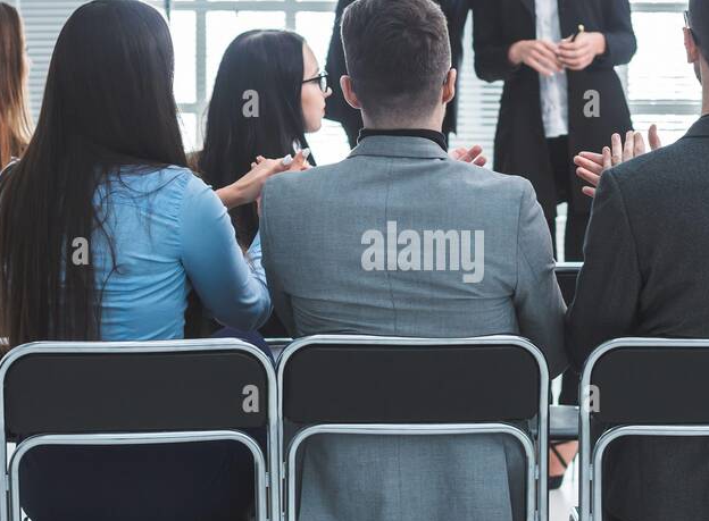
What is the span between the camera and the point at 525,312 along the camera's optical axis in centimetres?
251

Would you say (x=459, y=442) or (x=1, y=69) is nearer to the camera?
(x=459, y=442)

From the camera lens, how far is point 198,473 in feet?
8.21

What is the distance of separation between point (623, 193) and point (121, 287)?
2.65 feet

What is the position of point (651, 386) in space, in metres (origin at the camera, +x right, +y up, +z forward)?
(0.43, -0.18, 2.32)

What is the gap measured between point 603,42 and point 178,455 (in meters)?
1.99

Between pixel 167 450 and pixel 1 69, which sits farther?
pixel 1 69

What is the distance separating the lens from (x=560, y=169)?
13.7ft

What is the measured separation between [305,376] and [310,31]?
285 cm

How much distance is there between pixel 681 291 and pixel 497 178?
0.34 meters

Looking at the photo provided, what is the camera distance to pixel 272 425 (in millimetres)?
2343

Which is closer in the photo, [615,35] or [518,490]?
[518,490]

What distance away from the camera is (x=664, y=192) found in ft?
8.03

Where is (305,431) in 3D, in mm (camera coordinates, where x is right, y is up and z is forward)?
(-72, -249, 2325)

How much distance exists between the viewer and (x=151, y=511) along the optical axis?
2492 mm

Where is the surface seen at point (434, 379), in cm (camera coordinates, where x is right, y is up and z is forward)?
(11, -17, 229)

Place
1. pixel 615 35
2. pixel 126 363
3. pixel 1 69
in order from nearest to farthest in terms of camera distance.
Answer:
pixel 126 363, pixel 1 69, pixel 615 35

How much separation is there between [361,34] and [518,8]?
1641 millimetres

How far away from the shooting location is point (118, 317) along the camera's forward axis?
8.47 ft

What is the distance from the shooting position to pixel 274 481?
2405mm

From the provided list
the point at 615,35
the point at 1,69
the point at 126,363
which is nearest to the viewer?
the point at 126,363

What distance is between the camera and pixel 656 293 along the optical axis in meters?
2.49

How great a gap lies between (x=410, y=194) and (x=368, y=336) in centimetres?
26
